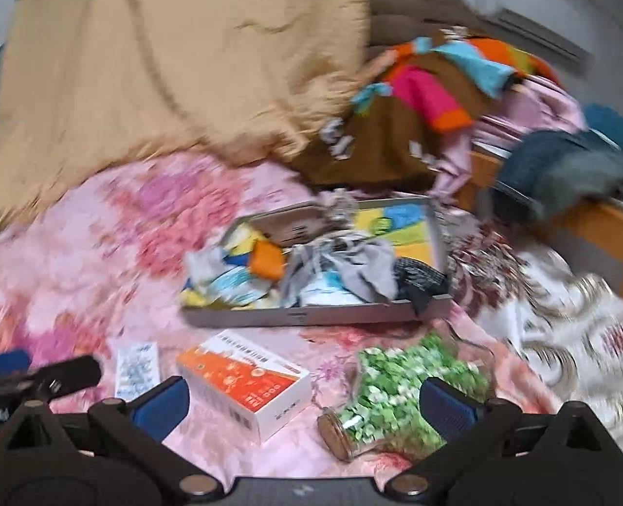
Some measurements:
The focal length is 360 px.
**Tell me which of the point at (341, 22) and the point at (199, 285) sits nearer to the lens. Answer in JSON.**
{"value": "point at (199, 285)"}

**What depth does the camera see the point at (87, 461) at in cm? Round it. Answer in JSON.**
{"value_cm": 5}

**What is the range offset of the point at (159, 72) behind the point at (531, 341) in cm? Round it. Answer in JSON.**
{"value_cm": 52}

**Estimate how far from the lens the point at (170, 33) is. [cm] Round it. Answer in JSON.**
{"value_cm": 86}

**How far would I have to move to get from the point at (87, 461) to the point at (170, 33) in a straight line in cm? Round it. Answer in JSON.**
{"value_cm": 112}

